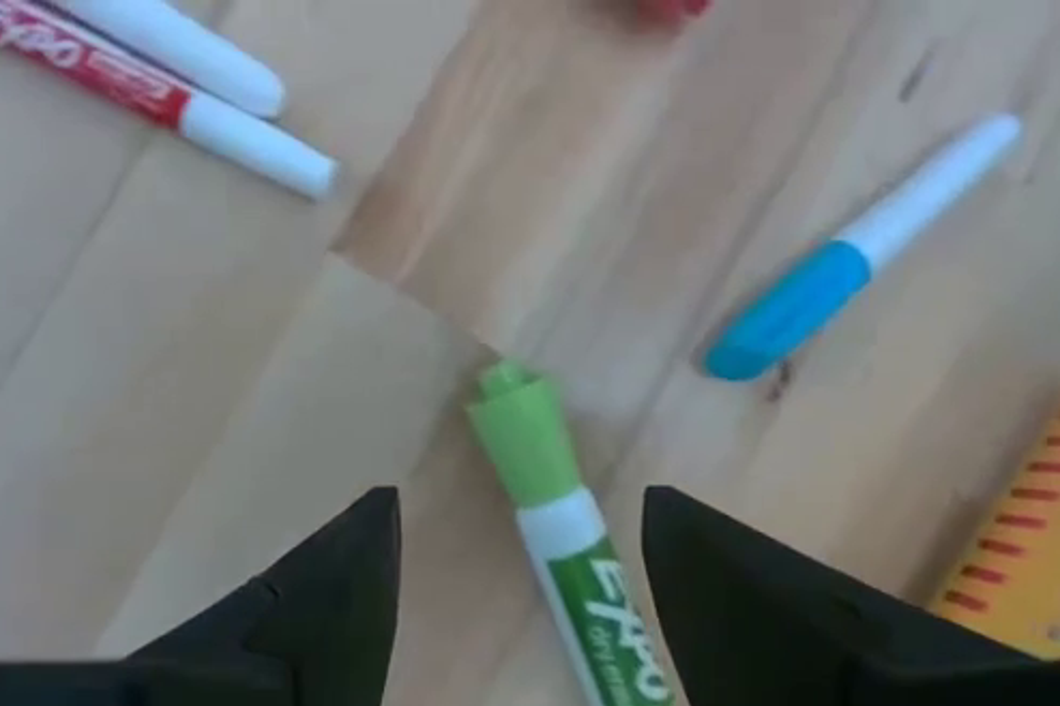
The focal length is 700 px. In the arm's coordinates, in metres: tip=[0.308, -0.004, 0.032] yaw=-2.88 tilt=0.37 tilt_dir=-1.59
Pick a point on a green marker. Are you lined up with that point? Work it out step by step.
Green marker: pixel (565, 539)
Where the gripper would land: (489, 479)
Error right in the image ≈ 0.015 m
Error up in the image ≈ -0.011 m
Image right, in the arm's axes = (cos(yaw), sin(yaw)) = (cos(-2.88), sin(-2.88)) = (-0.966, -0.259)
Image up, in the arm's axes = (-sin(yaw), cos(yaw)) = (0.259, -0.966)
Move = error right × image right + error up × image up = 0.015 × (-0.966, -0.259) + (-0.011) × (0.259, -0.966) = (-0.017, 0.007) m
Goal = tip + move = (0.308, -0.004) + (-0.017, 0.007) = (0.291, 0.003) m
Distance to move = √((-0.017)² + 0.007²) = 0.018 m
Lined up (within 0.02 m)? 0.018 < 0.02, so yes
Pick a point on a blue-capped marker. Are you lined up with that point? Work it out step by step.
Blue-capped marker: pixel (850, 247)
Where the gripper would land: (489, 479)
Error right in the image ≈ 0.078 m
Error up in the image ≈ 0.049 m
Image right, in the arm's axes = (cos(yaw), sin(yaw)) = (cos(-2.88), sin(-2.88)) = (-0.966, -0.259)
Image up, in the arm's axes = (-sin(yaw), cos(yaw)) = (0.259, -0.966)
Move = error right × image right + error up × image up = 0.078 × (-0.966, -0.259) + 0.049 × (0.259, -0.966) = (-0.063, -0.068) m
Goal = tip + move = (0.308, -0.004) + (-0.063, -0.068) = (0.245, -0.072) m
Distance to move = √((-0.063)² + (-0.068)²) = 0.093 m
Lined up (within 0.02 m)? 0.093 ≥ 0.02, so no
